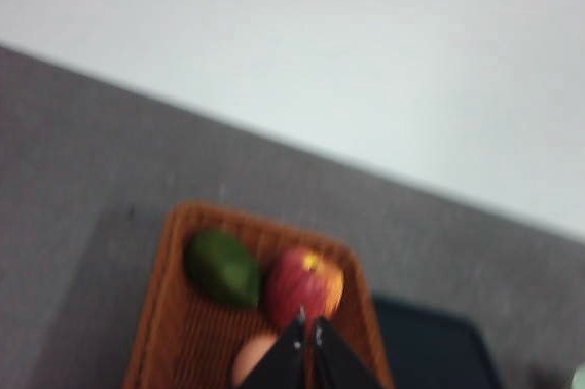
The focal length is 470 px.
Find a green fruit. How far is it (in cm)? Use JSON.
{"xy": [219, 264], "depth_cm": 40.2}
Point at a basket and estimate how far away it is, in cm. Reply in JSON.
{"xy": [189, 339], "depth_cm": 38.9}
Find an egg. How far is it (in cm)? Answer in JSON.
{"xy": [257, 346], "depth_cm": 36.9}
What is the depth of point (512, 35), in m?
0.680
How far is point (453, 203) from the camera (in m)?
0.850
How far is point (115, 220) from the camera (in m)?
0.469
